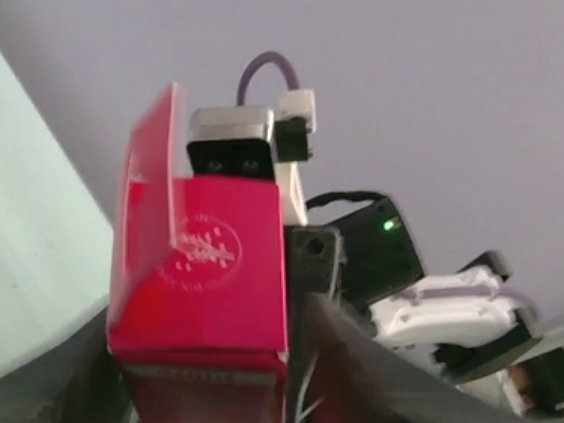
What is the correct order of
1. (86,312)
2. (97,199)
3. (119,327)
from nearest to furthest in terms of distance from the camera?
(119,327) < (86,312) < (97,199)

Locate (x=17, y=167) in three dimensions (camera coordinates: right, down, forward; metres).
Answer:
(-0.318, -0.053, 0.681)

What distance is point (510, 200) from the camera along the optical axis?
36.19 inches

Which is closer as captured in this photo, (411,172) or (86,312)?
(86,312)

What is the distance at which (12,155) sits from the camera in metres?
0.681

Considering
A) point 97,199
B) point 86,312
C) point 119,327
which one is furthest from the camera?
point 97,199

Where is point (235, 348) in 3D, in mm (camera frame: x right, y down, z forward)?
(-8, 23, 99)

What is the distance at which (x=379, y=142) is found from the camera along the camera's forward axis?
2.919 ft

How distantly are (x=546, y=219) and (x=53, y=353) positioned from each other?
3.085 feet

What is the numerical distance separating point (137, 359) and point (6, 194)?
60.5 centimetres

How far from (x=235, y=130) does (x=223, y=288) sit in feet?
0.612

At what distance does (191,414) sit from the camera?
120mm

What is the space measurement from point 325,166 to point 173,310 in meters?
0.807

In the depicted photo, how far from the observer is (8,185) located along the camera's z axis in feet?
2.117

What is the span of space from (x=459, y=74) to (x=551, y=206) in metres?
0.250

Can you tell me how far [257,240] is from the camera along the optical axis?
11.0 cm

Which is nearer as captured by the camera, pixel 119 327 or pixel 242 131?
pixel 119 327

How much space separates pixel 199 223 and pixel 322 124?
78.5cm

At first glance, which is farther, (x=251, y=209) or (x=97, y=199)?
(x=97, y=199)

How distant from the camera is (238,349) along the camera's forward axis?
0.099 metres

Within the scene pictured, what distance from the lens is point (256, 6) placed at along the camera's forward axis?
0.834m

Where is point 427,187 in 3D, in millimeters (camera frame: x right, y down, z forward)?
(217, -35, 911)

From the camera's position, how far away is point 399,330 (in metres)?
0.481
